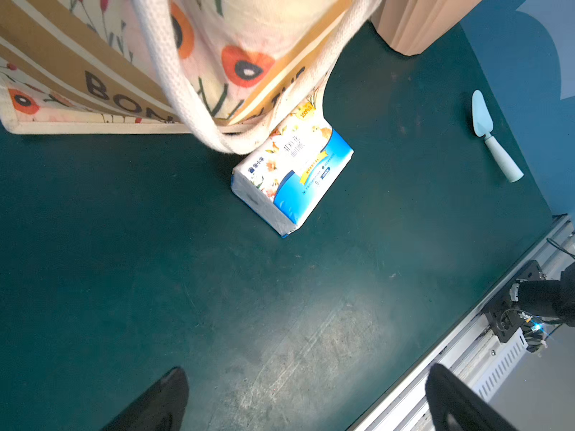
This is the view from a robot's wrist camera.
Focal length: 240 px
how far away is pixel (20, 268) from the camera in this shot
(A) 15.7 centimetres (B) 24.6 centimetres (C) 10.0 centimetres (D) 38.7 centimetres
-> (B)
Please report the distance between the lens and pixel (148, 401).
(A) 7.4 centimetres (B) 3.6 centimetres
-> (A)
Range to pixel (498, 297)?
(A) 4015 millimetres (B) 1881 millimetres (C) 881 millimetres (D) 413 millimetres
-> (D)
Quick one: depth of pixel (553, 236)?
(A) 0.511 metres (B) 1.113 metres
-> (A)
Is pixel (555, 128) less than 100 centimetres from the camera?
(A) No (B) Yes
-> (B)
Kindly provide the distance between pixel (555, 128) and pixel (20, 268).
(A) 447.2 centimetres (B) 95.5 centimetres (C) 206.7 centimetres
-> (B)
